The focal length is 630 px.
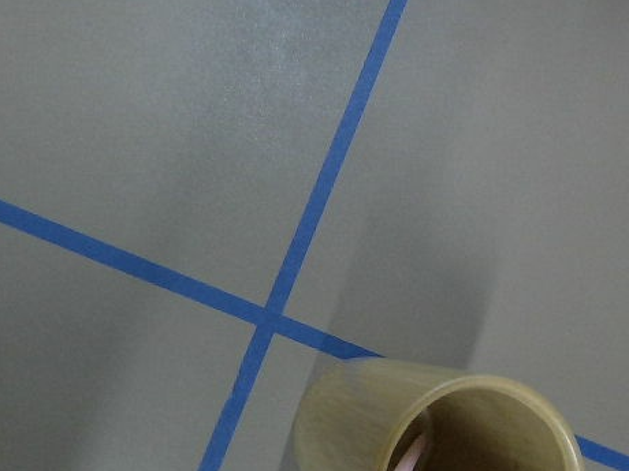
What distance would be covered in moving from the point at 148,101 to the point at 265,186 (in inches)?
3.00

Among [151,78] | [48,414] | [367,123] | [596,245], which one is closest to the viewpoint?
[48,414]

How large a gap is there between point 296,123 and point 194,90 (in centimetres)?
5.8

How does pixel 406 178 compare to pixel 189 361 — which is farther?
pixel 406 178

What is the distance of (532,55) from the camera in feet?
1.29

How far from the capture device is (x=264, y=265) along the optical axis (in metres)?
0.34

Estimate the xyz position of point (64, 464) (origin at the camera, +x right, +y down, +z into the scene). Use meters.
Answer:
(-0.119, 0.109, 0.305)

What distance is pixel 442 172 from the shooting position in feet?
1.21

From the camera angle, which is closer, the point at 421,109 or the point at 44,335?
the point at 44,335

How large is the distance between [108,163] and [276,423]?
0.16 m

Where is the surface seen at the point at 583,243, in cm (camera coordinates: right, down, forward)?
(16.5, 0.5, 38.5)

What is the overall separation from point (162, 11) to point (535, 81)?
0.23 meters

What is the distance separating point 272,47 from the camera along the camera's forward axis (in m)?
0.35

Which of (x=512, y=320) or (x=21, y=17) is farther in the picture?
(x=512, y=320)

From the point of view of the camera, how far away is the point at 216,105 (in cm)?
34.3

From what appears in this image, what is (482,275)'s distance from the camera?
36.7 cm

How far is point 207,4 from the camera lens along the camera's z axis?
348 mm

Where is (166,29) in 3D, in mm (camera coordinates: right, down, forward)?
(-80, -112, 341)

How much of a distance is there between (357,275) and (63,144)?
168 mm

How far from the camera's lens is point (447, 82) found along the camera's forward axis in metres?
0.38

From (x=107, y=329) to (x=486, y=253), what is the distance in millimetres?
213

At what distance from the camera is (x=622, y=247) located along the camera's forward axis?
0.39 m

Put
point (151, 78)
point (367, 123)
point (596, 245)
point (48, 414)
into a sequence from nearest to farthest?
1. point (48, 414)
2. point (151, 78)
3. point (367, 123)
4. point (596, 245)
